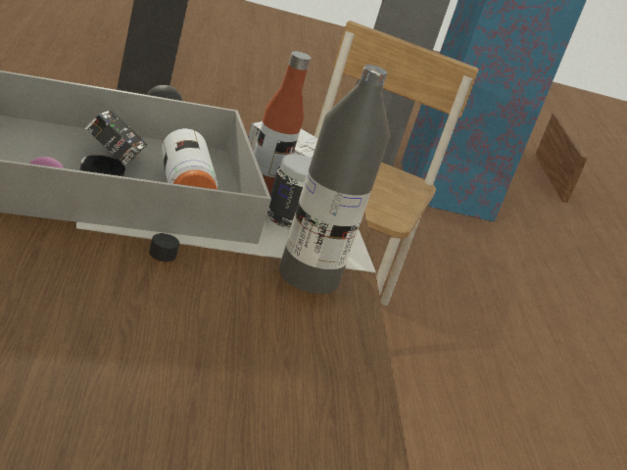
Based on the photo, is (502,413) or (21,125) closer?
(21,125)

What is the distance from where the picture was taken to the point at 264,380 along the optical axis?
1122 millimetres

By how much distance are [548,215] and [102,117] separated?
124.29 inches

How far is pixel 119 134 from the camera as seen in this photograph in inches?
55.88

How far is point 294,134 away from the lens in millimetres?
1476

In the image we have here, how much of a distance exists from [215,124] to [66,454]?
77.9 cm

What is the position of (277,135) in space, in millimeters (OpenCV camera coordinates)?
(-54, -150, 1468)

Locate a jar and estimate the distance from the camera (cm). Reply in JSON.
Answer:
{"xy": [188, 160], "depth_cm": 140.1}

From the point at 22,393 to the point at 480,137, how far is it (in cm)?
307.8

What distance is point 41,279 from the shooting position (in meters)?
1.174

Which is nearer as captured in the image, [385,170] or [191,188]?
[191,188]

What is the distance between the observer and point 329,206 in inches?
49.35

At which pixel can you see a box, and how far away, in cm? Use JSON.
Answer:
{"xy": [116, 136], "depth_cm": 142.0}

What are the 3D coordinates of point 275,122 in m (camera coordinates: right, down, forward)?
(-0.057, -0.169, 1.460)

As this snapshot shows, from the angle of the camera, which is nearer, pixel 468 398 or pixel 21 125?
pixel 21 125

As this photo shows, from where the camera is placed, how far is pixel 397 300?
3278 mm

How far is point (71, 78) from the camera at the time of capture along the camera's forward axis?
414.0cm

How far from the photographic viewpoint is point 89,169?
1398 mm

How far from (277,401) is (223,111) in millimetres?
643
